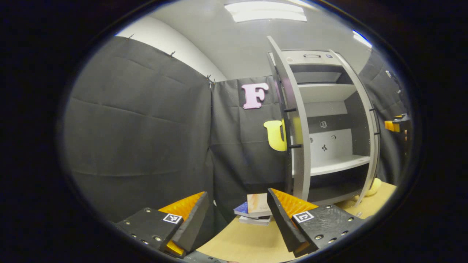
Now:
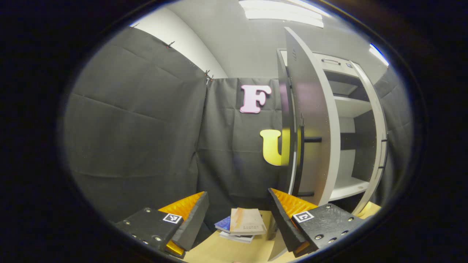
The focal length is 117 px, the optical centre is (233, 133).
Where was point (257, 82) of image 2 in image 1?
[255, 80]
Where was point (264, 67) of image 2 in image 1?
[260, 65]
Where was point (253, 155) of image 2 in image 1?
[260, 145]
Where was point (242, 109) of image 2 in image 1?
[245, 106]
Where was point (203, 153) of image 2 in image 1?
[215, 148]
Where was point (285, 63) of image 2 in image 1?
[273, 63]
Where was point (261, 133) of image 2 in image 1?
[264, 124]
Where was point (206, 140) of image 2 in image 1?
[217, 136]
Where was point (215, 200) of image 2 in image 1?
[230, 190]
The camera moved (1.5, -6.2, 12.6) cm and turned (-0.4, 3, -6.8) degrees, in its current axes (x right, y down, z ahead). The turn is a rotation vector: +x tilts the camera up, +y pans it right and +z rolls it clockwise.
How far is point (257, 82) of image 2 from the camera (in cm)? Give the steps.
In image 1: (255, 80)
Lens distortion: too large to triangulate
Estimated depth ≈ 109.5 cm
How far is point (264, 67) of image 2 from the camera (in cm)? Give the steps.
In image 1: (260, 65)
Lens distortion: too large to triangulate
Estimated depth ≈ 221.3 cm
